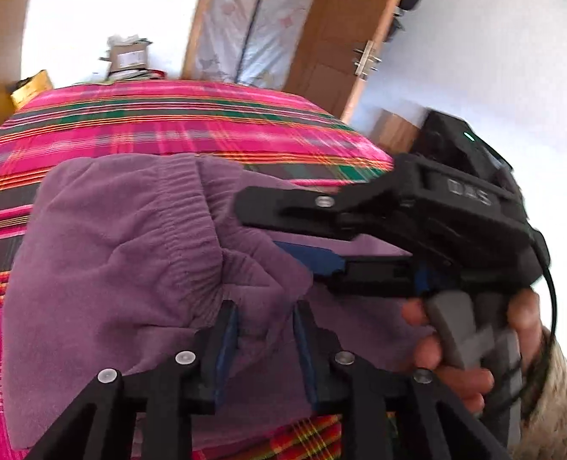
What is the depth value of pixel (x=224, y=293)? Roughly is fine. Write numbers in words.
twelve centimetres
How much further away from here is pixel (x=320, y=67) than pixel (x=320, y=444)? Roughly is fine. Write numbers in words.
one hundred twenty-four centimetres
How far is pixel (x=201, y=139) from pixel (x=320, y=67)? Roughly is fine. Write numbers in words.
one hundred thirty-seven centimetres
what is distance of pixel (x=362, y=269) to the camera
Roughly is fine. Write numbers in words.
fifteen centimetres
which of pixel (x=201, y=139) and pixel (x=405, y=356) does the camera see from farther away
pixel (x=201, y=139)
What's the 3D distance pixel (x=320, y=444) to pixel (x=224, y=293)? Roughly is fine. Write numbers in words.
ten centimetres
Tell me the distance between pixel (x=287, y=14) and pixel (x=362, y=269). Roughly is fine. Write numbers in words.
two hundred one centimetres
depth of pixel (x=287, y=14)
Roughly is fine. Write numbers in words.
one hundred forty-two centimetres
